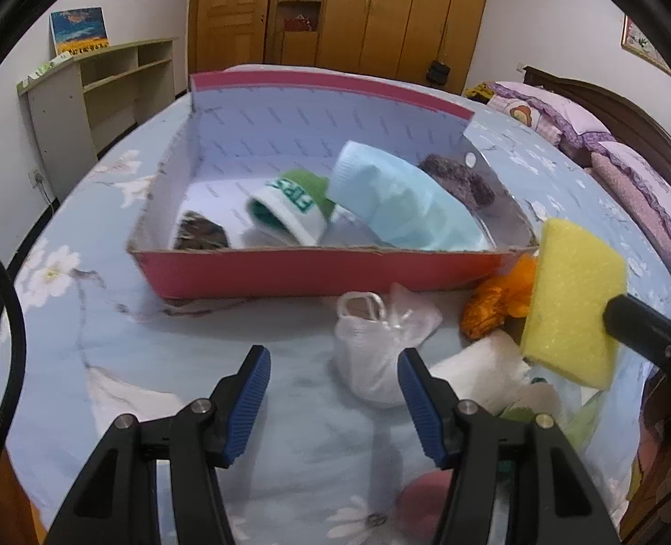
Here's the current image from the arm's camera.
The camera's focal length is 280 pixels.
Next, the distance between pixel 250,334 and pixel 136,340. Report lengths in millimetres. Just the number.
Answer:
71
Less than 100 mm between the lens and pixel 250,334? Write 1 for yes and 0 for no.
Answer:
0
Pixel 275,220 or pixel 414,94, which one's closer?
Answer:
pixel 275,220
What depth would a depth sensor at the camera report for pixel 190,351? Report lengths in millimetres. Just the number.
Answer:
133
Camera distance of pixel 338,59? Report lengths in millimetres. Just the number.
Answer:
2082
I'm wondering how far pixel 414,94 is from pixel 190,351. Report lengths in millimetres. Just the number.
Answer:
275
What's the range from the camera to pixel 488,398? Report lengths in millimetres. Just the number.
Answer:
130
